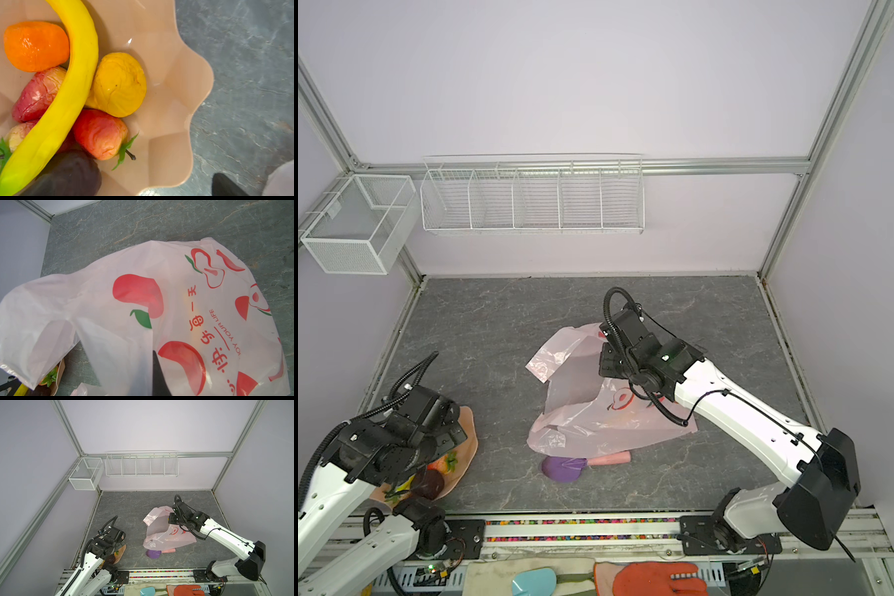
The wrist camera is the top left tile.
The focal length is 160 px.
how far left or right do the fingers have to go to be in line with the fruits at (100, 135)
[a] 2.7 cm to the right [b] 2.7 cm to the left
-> [b]
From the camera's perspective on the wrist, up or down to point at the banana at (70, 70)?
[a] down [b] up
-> [b]
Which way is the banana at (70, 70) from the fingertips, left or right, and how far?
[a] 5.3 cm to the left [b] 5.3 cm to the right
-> [a]
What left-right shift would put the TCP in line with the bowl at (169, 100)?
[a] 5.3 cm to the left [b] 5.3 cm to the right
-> [b]
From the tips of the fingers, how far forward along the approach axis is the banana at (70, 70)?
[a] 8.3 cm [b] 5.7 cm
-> [a]
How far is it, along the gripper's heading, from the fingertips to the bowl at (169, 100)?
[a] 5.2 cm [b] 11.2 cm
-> [b]
